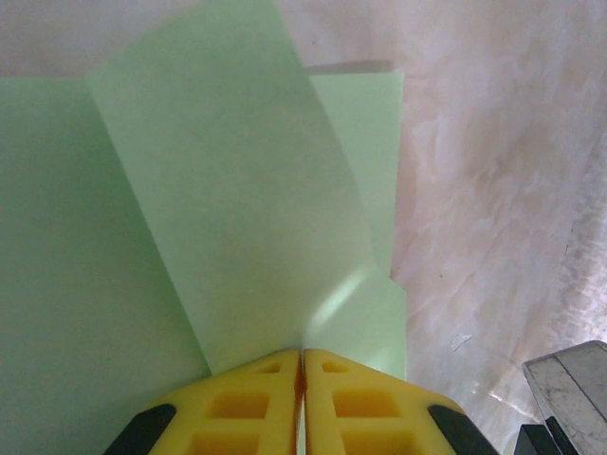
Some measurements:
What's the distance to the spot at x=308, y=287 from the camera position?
about 8.9 centimetres
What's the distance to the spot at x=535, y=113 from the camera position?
about 14.2 centimetres
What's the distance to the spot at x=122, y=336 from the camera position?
about 6.4 centimetres
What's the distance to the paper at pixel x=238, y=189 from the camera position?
about 7.1 centimetres
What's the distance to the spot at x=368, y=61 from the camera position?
about 8.3 centimetres
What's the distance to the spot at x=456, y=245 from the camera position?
about 13.0 centimetres
